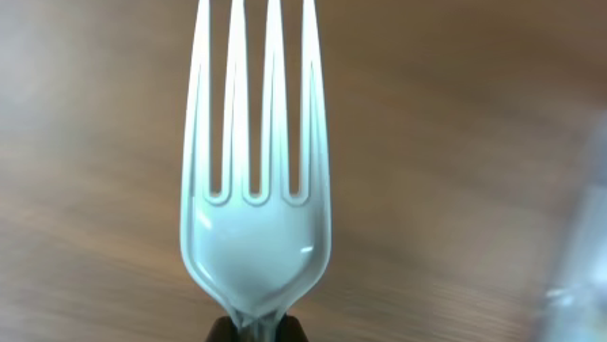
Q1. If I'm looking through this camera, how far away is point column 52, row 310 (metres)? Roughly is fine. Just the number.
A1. 0.20

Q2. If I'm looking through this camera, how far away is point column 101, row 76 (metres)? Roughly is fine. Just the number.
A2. 0.20

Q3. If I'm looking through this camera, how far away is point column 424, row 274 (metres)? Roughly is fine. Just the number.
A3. 0.25

